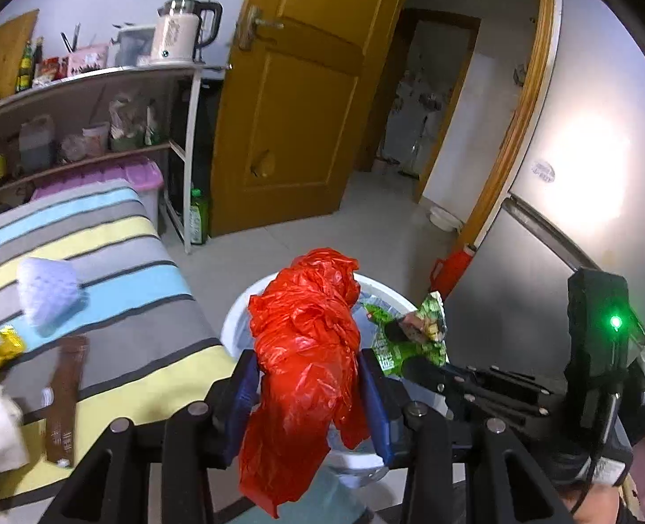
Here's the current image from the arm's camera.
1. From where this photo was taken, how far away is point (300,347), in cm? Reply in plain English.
Seen from the camera, point (300,347) lies at a depth of 9.5 cm.
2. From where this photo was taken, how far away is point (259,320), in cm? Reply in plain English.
Seen from the camera, point (259,320) lies at a depth of 11.3 cm.
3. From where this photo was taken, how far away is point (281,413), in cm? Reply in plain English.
Seen from the camera, point (281,413) lies at a depth of 7.8 cm.
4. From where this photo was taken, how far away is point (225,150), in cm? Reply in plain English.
Seen from the camera, point (225,150) lies at a depth of 93.7 cm.
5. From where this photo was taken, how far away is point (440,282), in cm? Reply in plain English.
Seen from the camera, point (440,282) lies at a depth of 103.5 cm.
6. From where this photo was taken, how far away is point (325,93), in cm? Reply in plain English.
Seen from the camera, point (325,93) lies at a depth of 105.8 cm.
